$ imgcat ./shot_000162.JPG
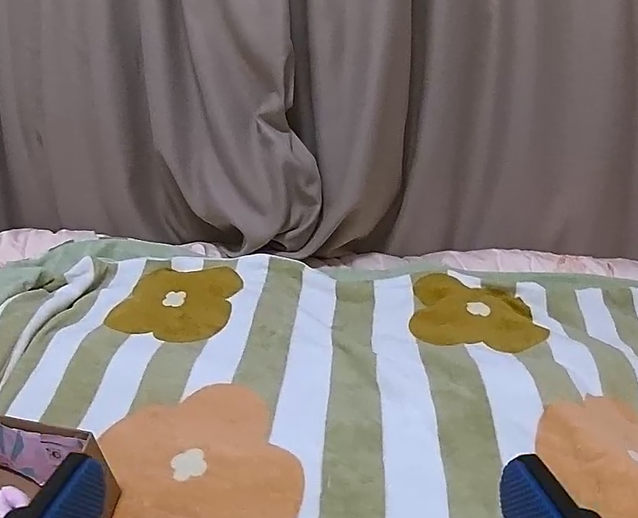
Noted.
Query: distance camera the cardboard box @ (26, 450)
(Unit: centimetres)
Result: About 41.2 cm.
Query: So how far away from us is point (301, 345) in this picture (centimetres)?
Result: About 73.2 cm.
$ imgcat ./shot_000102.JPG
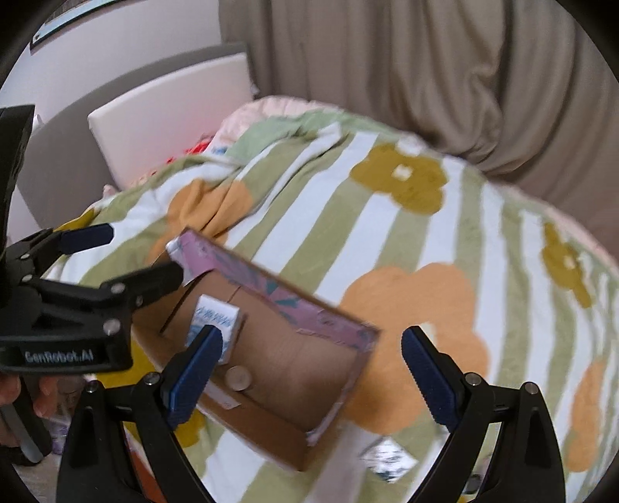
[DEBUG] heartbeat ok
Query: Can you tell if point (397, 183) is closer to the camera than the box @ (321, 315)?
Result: No.
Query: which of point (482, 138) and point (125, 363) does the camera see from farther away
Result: Point (482, 138).
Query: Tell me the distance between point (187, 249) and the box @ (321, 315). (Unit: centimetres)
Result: About 23.4 cm.
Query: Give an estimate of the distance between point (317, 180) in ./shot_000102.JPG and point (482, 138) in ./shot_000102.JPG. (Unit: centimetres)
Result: About 56.0 cm.
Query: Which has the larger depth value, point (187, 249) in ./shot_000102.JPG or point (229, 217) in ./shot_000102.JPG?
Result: Point (229, 217) in ./shot_000102.JPG.
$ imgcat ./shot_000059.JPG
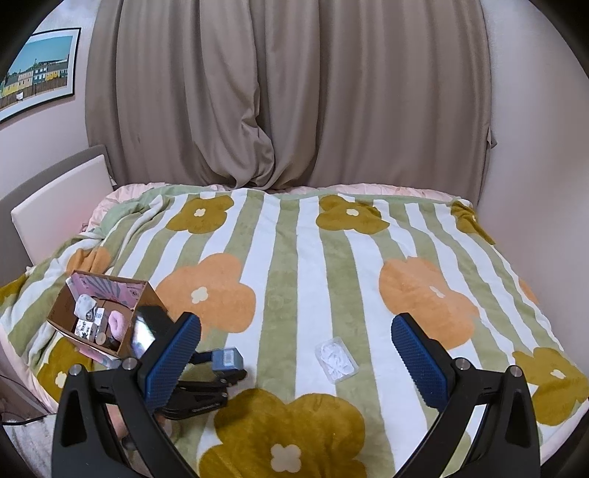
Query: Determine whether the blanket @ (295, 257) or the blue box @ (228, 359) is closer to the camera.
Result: The blue box.
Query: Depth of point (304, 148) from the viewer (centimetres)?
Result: About 89.4 cm.
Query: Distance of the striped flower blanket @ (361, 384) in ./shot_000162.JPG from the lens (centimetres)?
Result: About 62.8 cm.
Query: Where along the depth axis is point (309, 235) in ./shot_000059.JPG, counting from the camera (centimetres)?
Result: About 65.0 cm.
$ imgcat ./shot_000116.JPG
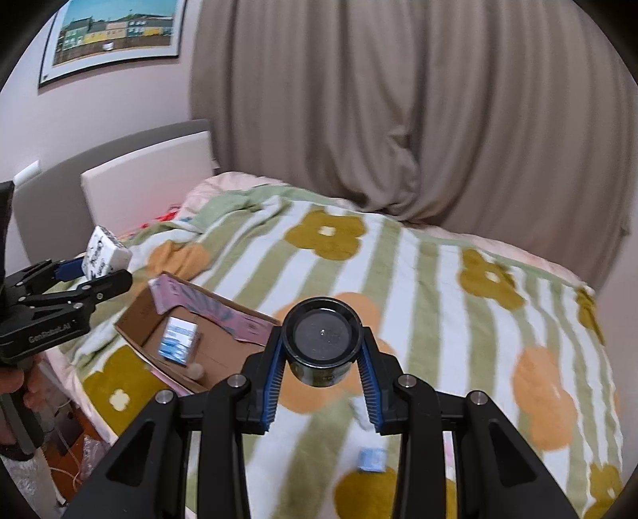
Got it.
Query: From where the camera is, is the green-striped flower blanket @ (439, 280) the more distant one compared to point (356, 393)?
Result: Yes.
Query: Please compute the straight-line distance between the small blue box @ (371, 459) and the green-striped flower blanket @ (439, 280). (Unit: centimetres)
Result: About 50.8 cm.
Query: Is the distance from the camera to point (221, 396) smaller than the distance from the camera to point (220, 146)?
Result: Yes.
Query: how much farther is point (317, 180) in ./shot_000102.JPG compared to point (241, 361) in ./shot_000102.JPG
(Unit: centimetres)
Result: About 20.5 cm.
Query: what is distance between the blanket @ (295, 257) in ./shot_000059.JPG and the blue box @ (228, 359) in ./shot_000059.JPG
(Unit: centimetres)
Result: About 33.9 cm.
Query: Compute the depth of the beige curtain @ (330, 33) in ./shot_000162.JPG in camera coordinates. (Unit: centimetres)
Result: About 91.2 cm.
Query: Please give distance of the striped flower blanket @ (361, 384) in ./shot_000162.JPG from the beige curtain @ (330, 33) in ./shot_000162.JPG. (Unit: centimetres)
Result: About 71.3 cm.
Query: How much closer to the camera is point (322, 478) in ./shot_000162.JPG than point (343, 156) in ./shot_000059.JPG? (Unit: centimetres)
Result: 51.1 cm.
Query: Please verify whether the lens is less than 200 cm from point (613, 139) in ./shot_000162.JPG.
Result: Yes.
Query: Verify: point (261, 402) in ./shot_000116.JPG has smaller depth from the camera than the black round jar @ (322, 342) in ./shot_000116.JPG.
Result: Yes.
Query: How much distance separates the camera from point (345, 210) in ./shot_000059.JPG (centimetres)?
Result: About 76.2 cm.
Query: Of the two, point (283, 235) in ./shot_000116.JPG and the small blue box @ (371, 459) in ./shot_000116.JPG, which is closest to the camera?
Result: The small blue box @ (371, 459) in ./shot_000116.JPG.
